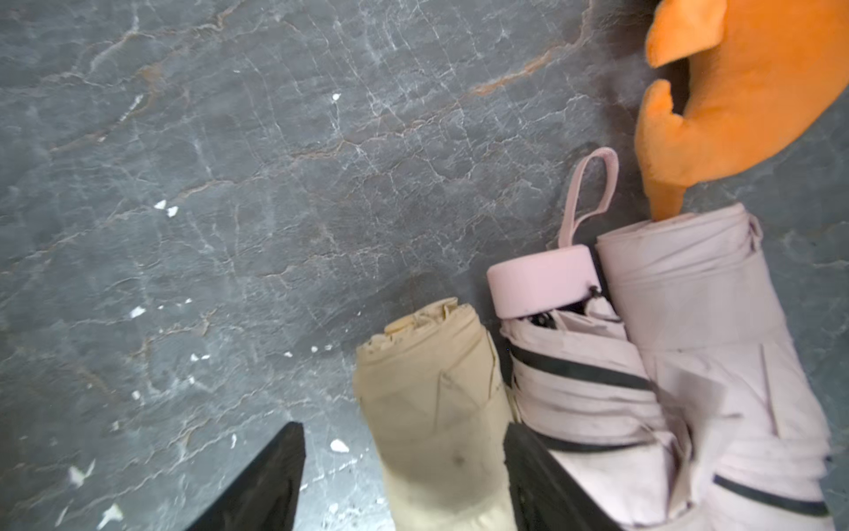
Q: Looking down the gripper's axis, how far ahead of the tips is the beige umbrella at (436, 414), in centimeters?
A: 1.1
